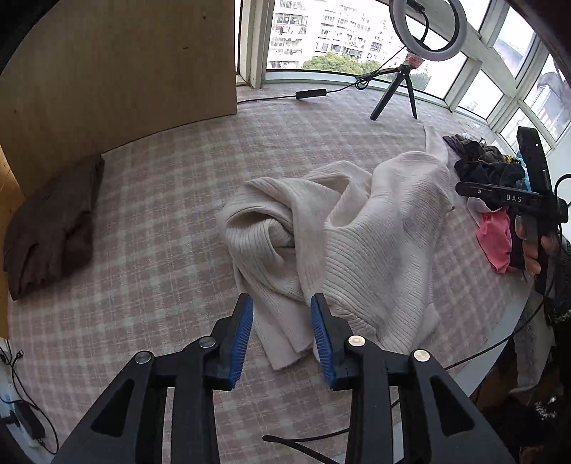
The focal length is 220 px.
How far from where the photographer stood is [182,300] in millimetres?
205

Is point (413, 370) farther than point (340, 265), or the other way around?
point (340, 265)

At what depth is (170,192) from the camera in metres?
0.26

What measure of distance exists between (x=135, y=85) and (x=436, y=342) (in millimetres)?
581

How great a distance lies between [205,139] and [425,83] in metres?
0.86

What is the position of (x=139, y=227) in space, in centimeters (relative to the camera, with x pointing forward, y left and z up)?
(23.1, 17.8, 1.8)

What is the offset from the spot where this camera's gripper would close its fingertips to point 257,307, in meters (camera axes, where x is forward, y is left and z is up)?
(0.083, 0.024, -0.031)

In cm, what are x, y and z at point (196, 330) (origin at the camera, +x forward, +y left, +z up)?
(19.5, 8.5, -8.8)

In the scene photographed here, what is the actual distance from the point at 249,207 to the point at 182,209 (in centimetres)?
9.7

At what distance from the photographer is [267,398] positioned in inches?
6.91

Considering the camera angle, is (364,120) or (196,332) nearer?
(196,332)

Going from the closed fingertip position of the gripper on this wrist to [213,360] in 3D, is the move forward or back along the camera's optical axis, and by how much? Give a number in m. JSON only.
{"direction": "back", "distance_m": 0.062}

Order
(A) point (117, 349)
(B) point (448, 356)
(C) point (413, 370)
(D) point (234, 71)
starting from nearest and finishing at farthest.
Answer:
(C) point (413, 370), (A) point (117, 349), (B) point (448, 356), (D) point (234, 71)

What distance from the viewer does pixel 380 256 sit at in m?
0.20

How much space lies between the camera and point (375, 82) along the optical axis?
1.650 ft

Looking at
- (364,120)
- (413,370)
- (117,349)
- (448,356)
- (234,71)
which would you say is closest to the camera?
(413,370)

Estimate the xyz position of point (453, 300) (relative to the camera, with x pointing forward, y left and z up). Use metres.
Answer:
(0.246, -0.257, -0.087)

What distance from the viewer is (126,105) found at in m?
0.23

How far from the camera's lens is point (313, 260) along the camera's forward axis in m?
0.22

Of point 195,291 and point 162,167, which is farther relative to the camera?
point 162,167

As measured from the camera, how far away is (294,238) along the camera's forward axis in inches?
8.75

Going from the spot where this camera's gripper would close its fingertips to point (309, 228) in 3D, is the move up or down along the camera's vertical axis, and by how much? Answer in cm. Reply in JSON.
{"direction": "up", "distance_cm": 4.9}

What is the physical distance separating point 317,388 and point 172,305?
17.1 centimetres

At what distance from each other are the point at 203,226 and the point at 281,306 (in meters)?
0.13

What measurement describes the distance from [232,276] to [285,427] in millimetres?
173

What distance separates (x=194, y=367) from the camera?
0.06 meters

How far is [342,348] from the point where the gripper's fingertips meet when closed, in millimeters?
62
